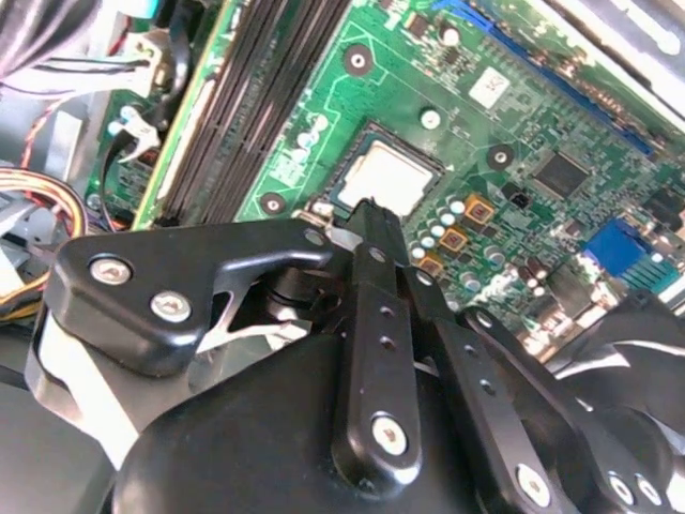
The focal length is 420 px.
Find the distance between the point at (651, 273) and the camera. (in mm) Looks like 187 mm.
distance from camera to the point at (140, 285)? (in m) 0.072 m or so.
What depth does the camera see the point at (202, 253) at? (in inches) Around 3.4 in.
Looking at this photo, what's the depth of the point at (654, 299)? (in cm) Somewhere near 15.6 cm.
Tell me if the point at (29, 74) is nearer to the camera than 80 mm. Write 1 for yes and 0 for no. 0
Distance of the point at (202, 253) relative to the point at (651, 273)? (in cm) That's roughly 19.5 cm.
